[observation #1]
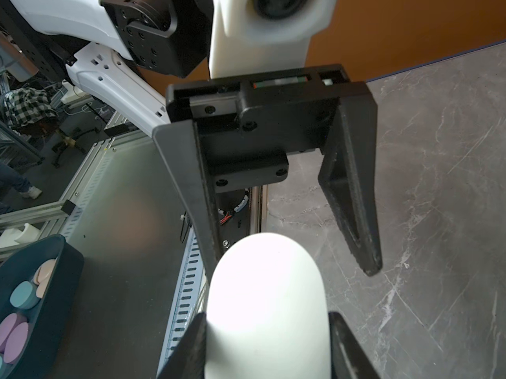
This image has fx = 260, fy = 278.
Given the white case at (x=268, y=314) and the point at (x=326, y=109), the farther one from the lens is the point at (x=326, y=109).
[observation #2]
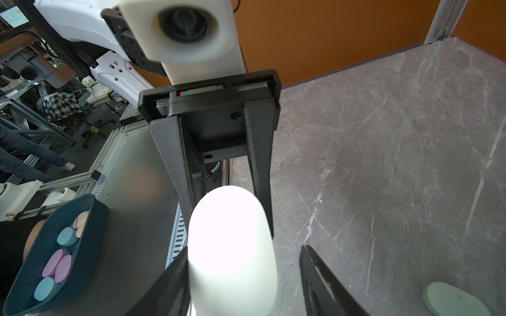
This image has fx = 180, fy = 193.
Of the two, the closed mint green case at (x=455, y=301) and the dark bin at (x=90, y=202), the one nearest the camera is the closed mint green case.
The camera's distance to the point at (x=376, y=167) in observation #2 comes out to 37.5cm.
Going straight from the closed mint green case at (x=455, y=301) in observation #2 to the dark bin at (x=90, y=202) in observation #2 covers 76.5cm.
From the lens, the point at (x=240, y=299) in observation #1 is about 8.6cm away.
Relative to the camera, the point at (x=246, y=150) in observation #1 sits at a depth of 15.9cm.
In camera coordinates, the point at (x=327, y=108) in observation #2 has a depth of 51.2cm.
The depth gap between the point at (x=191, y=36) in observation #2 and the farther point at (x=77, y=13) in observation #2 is 16.0cm.
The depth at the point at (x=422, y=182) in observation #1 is 39.3cm.
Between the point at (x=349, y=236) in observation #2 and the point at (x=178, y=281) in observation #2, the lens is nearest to the point at (x=178, y=281) in observation #2.
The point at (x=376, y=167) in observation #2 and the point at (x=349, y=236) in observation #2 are 15.5cm apart.
